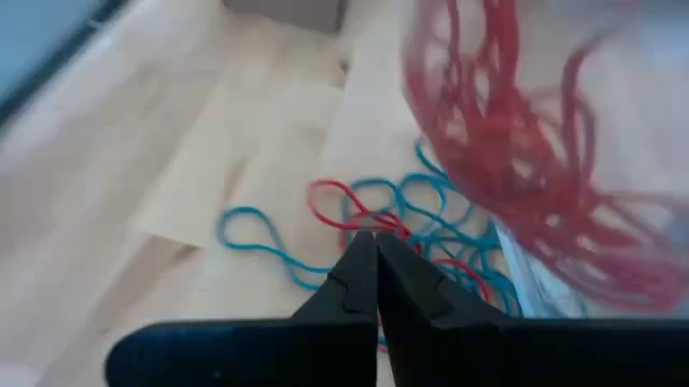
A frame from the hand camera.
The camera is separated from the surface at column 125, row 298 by 0.174 meters.
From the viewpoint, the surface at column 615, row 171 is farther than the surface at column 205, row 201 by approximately 0.069 meters.
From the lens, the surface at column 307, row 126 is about 0.248 meters away.
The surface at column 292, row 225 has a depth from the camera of 0.208 meters.
